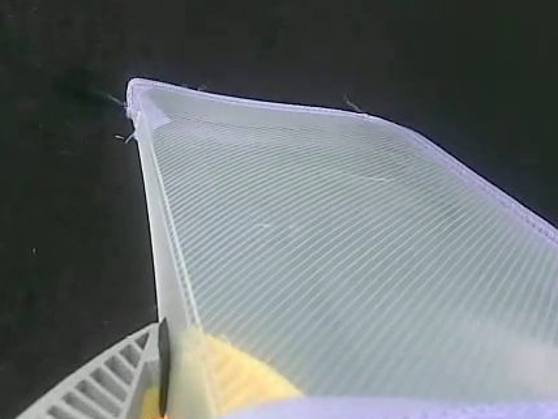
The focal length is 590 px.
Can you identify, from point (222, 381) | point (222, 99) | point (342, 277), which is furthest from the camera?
point (222, 99)

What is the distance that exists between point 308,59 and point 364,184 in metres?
0.068

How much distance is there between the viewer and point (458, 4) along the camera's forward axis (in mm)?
303

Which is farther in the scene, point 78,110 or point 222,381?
point 78,110

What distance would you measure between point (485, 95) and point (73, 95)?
0.196 metres

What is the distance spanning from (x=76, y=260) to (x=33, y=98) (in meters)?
0.072

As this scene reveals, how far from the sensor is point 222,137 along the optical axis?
0.254 m

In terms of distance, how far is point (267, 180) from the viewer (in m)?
0.243

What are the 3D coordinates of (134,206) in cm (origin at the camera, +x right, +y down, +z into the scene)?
(-6.3, -0.1, 25.7)

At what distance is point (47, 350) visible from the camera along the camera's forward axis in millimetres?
242

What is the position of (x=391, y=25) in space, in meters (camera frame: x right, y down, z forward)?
(0.053, -0.088, 0.294)

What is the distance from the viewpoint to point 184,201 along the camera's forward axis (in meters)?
0.221

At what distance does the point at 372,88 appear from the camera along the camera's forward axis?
0.290 m

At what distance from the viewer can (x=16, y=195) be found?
245 mm

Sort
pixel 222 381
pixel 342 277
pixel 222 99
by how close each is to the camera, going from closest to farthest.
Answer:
pixel 222 381
pixel 342 277
pixel 222 99

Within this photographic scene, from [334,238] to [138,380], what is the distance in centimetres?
13.4

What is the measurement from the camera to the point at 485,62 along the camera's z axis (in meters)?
0.305

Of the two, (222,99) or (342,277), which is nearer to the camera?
(342,277)

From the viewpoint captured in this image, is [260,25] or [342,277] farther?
[260,25]

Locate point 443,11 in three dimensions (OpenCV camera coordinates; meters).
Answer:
(0.079, -0.096, 0.301)

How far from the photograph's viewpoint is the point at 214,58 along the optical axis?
0.272 m

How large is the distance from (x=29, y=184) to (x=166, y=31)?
0.091 metres

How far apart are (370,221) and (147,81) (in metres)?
0.115
